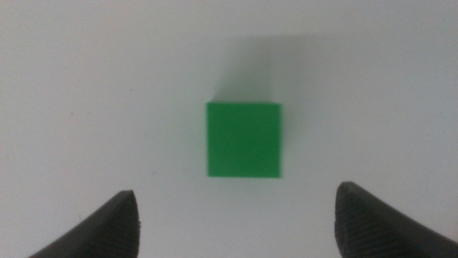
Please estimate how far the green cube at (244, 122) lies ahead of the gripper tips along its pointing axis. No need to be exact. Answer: Approx. 9 centimeters.
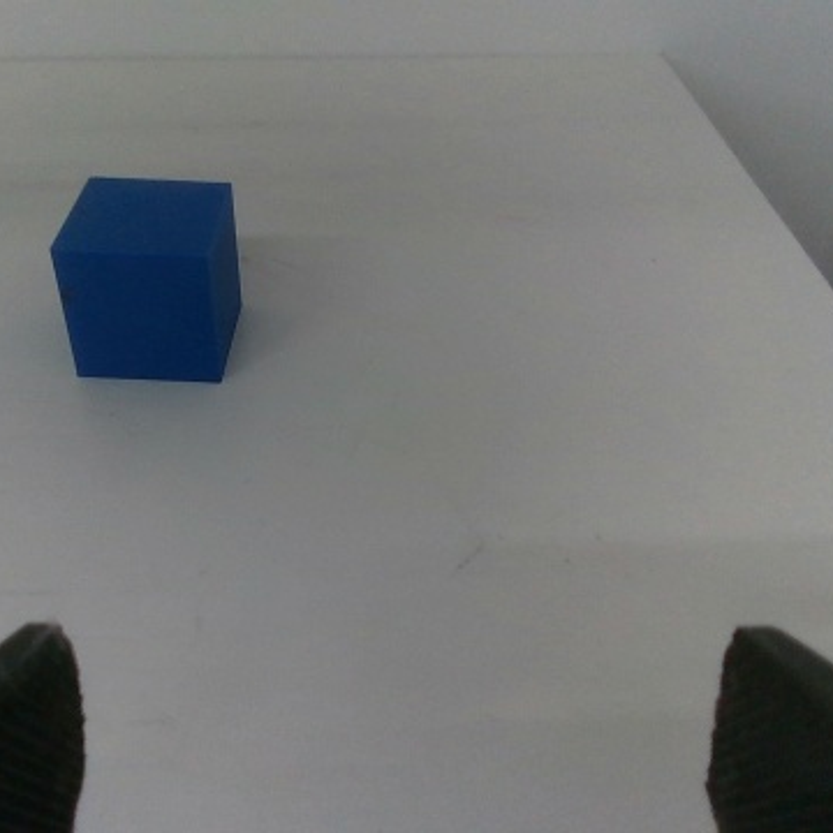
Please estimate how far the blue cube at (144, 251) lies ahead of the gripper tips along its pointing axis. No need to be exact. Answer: Approx. 23 centimeters.
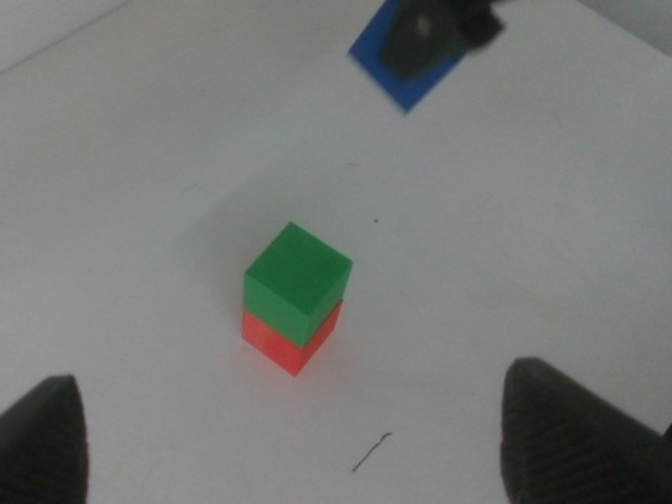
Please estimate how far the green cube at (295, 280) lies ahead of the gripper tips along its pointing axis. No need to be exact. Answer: Approx. 29 centimeters.
